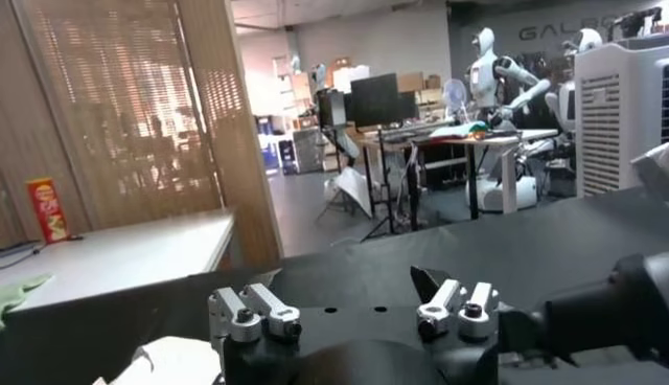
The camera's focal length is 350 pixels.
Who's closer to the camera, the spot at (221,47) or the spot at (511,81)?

the spot at (221,47)

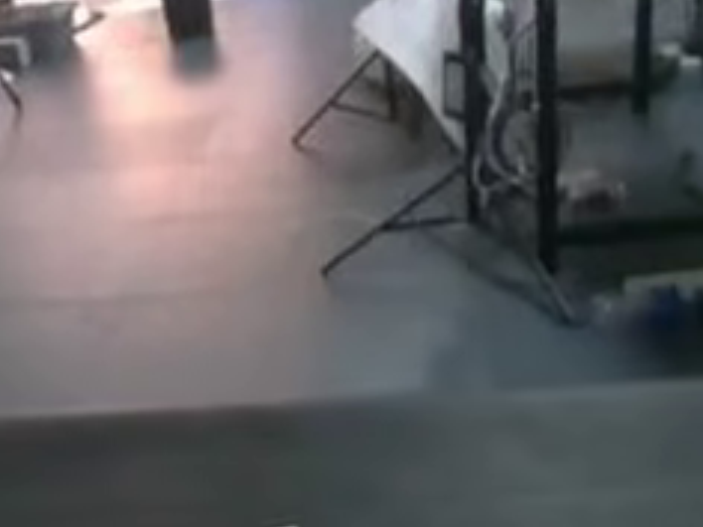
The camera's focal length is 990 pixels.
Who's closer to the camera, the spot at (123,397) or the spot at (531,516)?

the spot at (531,516)

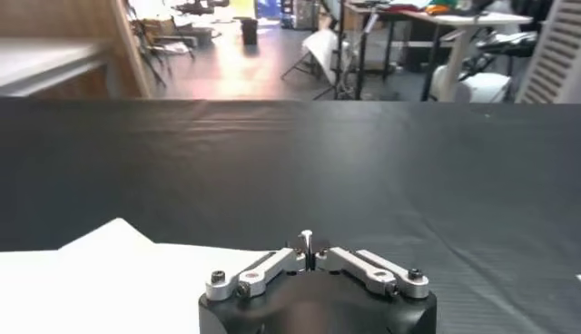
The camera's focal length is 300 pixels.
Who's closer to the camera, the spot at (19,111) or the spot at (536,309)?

the spot at (536,309)

